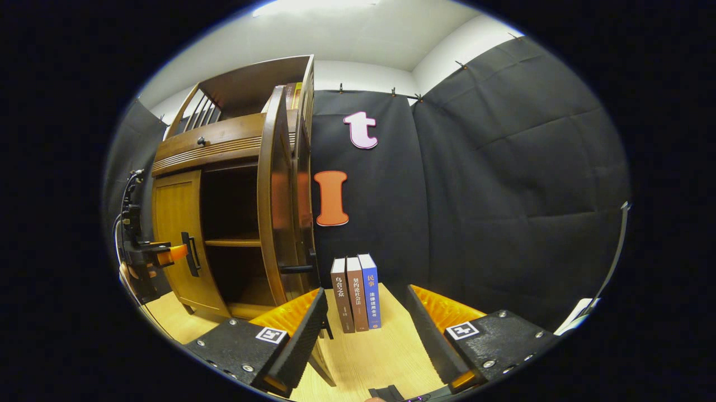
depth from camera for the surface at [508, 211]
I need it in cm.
51.0

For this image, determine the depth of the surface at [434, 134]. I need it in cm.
90.9

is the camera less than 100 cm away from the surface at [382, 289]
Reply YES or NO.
YES

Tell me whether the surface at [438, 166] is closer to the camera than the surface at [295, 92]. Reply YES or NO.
NO

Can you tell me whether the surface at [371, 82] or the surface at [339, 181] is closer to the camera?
surface at [339, 181]

